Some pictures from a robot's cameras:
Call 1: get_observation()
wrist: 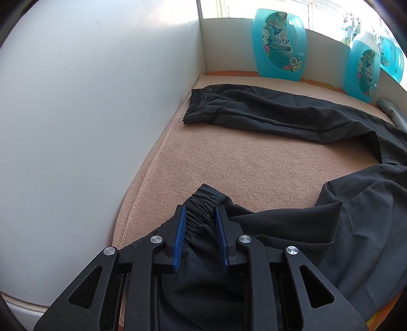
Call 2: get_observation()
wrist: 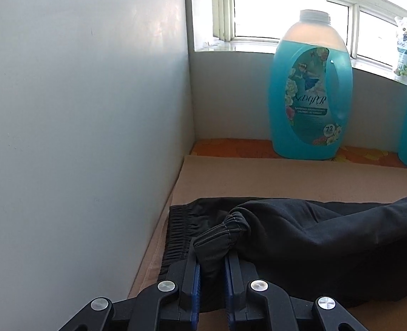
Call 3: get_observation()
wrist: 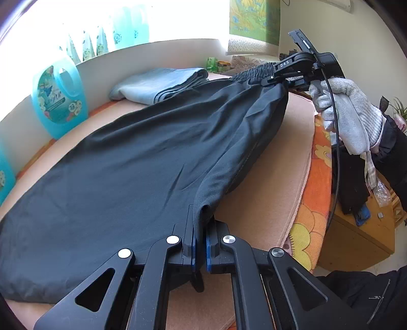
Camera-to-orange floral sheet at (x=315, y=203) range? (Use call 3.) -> Approx. 6.2in
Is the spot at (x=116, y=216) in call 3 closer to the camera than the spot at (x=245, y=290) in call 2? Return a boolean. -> False
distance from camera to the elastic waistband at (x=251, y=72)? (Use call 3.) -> Approx. 11.6in
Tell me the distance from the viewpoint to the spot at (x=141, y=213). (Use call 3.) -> Approx. 5.9in
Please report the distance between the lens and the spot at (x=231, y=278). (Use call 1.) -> Approx. 3.2in
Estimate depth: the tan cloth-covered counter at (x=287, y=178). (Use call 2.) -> Approx. 12.9in
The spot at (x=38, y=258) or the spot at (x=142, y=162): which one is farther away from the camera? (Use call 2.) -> The spot at (x=142, y=162)
